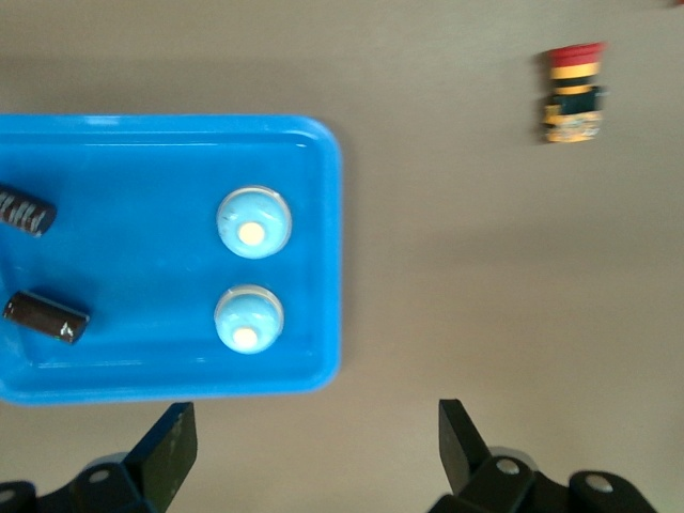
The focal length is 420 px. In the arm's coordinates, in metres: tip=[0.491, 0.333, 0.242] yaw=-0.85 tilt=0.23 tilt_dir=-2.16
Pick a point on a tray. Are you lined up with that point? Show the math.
Tray: at (131, 253)
Where the gripper would land: (314, 237)
Offset right in the picture ≈ -0.170 m
Offset up in the picture ≈ -0.010 m
Picture right, in the arm's axes = (cos(yaw), sin(yaw)) = (cos(-0.85), sin(-0.85)) = (0.660, -0.751)
Picture up, in the arm's axes = (-sin(yaw), cos(yaw)) = (0.751, 0.660)
Move = offset right * picture right + offset up * picture up = -0.170 * (0.660, -0.751) + (-0.010) * (0.751, 0.660) = (-0.120, 0.121) m
New position = tip + move = (0.491, 0.333) + (-0.120, 0.121) = (0.371, 0.454) m
Length of the move = sqrt((-0.120)^2 + 0.121^2) = 0.170 m
Lined up (within 0.02 m)? 0.170 >= 0.02, so no
